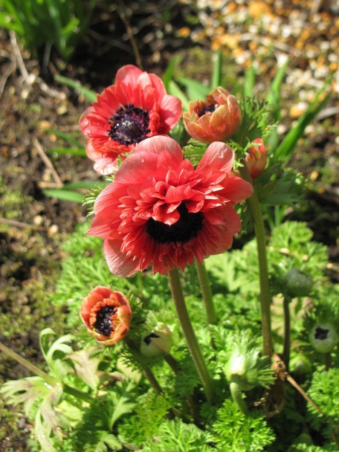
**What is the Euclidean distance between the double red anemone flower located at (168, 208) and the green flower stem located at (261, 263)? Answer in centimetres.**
9.4 centimeters

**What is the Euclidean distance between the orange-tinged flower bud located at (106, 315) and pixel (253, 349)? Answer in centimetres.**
7.6 centimeters

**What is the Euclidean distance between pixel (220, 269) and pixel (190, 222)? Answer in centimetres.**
19.6 centimeters

